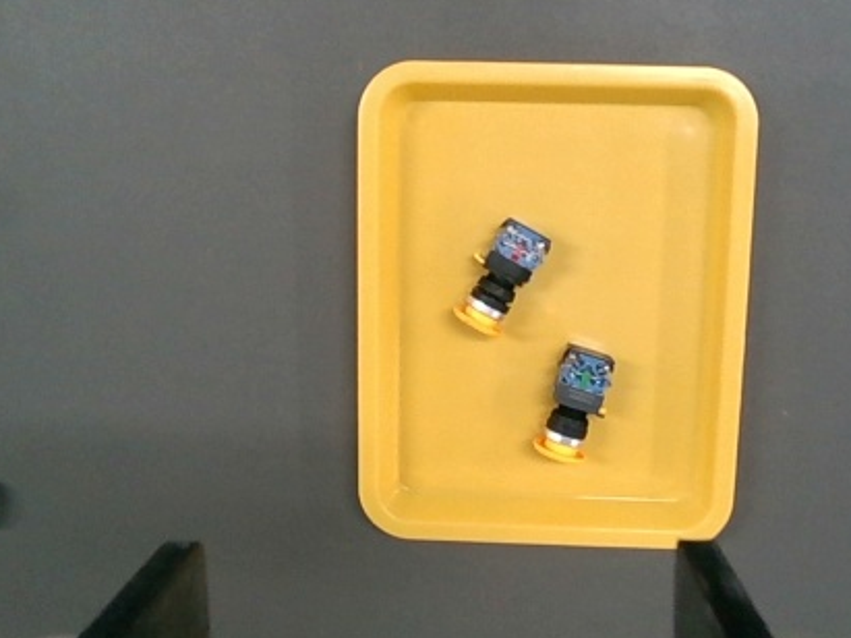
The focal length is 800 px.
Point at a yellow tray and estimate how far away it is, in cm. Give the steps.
Location: (657, 201)
Edge pixels: (548, 543), (558, 64)
Size in pixels = √((558 - 548)² + (543 - 64)²) = 479 px
True size ≈ 33.2 cm
Depth = focal length × true size / size in pixels = 800 × 33.2 / 479 = 55.4 cm
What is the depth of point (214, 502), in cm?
61.0
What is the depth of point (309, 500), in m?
0.606
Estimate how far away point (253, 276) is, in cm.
58.5
